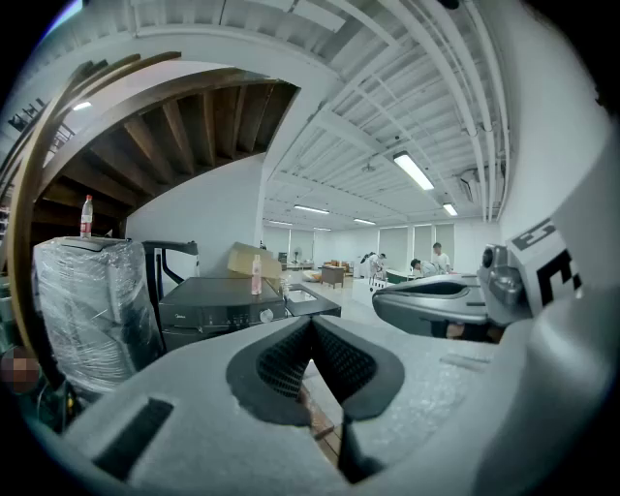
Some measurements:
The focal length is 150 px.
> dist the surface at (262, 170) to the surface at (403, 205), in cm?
Approx. 404.8 cm.
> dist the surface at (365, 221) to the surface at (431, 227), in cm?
Approx. 253.2 cm.
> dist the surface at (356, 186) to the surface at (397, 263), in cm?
Approx. 375.9 cm.
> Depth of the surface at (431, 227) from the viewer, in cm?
Approx. 449.9 cm.
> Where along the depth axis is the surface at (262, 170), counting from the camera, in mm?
Approx. 2011 mm.
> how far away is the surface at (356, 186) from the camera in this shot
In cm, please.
Approx. 320.2 cm.
